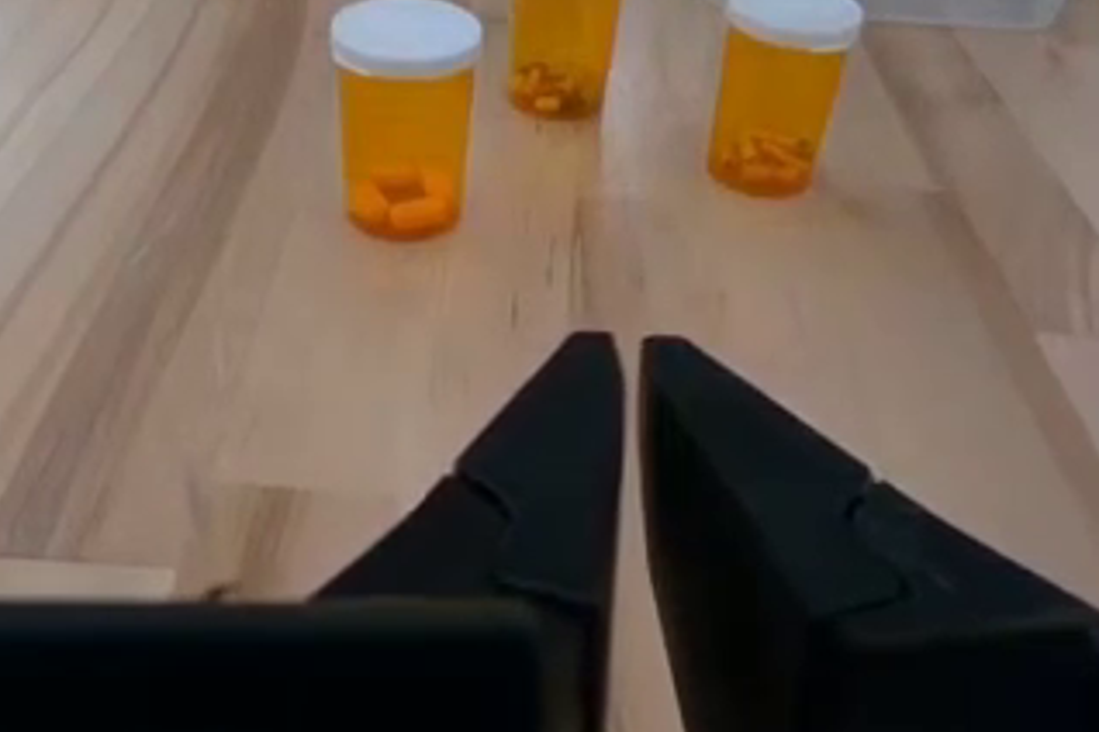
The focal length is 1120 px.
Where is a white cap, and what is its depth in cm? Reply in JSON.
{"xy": [402, 36], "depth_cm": 34.1}
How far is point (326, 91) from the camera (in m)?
0.451
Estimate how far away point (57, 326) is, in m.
0.318
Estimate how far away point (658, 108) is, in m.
0.463
